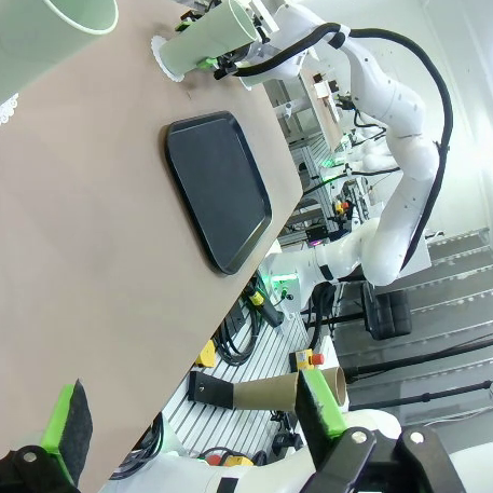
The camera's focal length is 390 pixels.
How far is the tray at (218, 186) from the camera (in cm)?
70.3
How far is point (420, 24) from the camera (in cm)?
345.3
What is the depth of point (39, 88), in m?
0.383
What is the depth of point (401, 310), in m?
3.189
